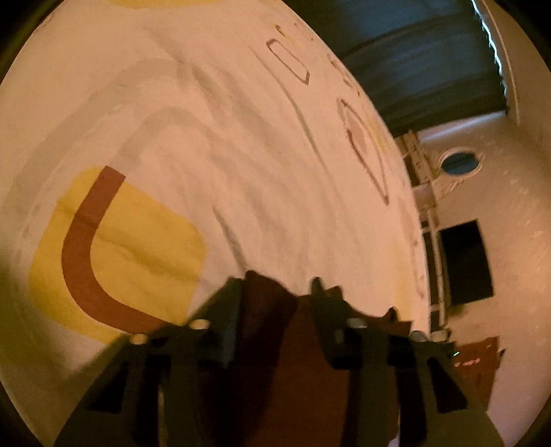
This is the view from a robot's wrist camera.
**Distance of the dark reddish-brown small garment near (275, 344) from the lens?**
100 millimetres.

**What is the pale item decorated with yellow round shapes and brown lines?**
A printed fabric sheet

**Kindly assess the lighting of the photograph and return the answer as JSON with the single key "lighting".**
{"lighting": "dim"}

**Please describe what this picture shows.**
A dark brown cloth item lies on a cream printed fabric in a dim room, with the dark fingers of a gripper visible at the edge of the view.

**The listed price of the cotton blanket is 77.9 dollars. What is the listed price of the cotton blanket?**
77.9 dollars

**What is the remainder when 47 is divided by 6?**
The remainder is 5.

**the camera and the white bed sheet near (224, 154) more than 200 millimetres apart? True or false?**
False.

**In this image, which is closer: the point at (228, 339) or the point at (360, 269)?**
The point at (228, 339).

